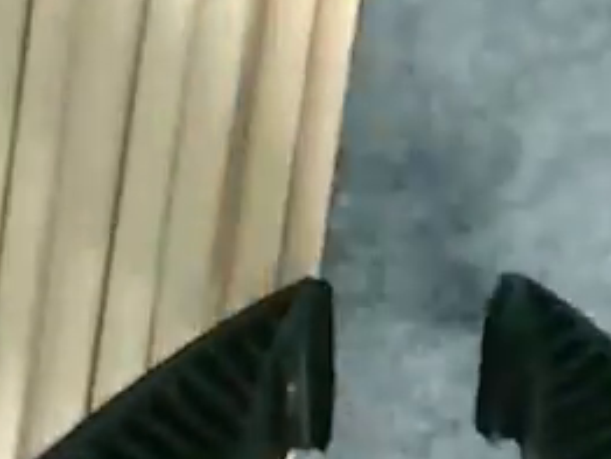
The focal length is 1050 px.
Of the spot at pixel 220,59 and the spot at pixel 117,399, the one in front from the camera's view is the spot at pixel 117,399.
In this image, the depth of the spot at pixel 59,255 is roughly 13 cm.
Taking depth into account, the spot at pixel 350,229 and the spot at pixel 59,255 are 3 cm apart.
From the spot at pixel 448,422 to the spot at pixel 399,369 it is 1 cm.
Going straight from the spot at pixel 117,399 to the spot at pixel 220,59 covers 4 cm.
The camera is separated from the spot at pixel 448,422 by 13 cm.
